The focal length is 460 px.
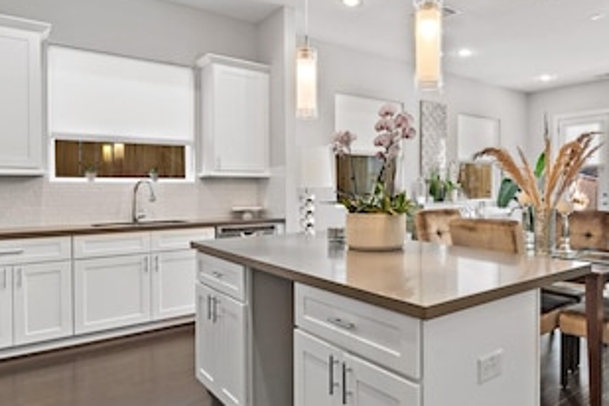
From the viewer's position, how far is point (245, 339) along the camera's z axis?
88.0 inches

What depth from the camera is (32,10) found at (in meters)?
4.04

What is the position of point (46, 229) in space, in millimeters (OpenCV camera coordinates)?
(-1774, 161, 3766)

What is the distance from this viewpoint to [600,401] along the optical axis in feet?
7.41

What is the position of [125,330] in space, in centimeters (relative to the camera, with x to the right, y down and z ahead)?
(-133, 97, 406)

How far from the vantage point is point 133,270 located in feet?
13.2

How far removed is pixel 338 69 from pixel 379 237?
3816mm

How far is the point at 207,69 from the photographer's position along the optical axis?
14.9 ft

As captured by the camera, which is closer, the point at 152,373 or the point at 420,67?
the point at 420,67

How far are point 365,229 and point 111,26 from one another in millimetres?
3346

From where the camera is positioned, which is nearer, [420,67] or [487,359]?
[487,359]

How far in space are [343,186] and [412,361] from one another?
457 cm

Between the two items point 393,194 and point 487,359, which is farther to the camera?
point 393,194

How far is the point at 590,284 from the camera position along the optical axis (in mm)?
2188

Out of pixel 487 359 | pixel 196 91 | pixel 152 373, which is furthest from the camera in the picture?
pixel 196 91

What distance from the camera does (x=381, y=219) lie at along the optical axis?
2142 mm

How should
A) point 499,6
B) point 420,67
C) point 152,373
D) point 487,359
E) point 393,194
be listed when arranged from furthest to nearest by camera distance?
1. point 499,6
2. point 152,373
3. point 393,194
4. point 420,67
5. point 487,359

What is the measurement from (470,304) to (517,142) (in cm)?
742

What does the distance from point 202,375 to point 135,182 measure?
7.71 feet

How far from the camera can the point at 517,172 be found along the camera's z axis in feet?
8.71

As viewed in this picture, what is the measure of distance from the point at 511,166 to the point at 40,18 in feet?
12.6

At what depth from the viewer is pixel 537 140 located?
7705 mm

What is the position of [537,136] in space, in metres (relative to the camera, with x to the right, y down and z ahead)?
(4.28, -1.22, 7.69)
